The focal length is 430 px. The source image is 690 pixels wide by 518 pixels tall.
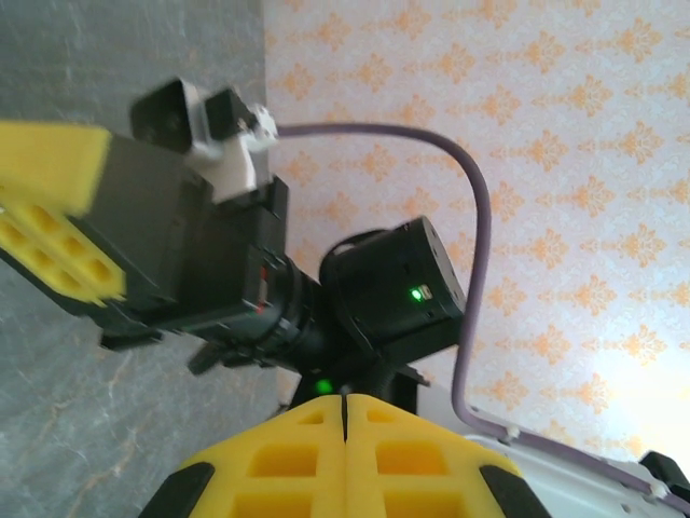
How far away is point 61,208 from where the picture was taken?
0.126 m

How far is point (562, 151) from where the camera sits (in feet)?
1.995

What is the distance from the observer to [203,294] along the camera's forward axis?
0.159 metres

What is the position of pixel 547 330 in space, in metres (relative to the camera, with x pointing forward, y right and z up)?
(0.626, 0.308, -0.105)

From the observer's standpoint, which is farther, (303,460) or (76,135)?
(76,135)

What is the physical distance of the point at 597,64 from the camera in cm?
59.3

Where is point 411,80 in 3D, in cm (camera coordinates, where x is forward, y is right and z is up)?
(65.1, 11.0, 27.7)

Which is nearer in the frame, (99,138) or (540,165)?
(99,138)

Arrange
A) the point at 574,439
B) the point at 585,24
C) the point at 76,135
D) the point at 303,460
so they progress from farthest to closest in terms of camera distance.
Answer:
1. the point at 574,439
2. the point at 585,24
3. the point at 76,135
4. the point at 303,460

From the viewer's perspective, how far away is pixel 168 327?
163mm

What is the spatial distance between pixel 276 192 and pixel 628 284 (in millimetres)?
606

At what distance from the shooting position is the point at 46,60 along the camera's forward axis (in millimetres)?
267

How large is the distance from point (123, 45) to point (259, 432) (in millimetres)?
365

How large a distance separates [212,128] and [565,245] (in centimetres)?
56.1

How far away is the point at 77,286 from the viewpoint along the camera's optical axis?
0.153 metres

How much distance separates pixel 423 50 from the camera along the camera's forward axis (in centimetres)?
64.5

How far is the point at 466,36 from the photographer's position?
63.0 cm

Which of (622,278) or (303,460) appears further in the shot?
(622,278)

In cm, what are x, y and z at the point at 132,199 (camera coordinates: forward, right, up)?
(14.7, -7.2, 2.1)

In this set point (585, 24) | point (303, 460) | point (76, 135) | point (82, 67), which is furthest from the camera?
point (585, 24)

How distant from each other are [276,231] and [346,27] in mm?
609

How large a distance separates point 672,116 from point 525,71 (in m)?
0.204

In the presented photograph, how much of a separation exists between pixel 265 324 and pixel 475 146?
532mm
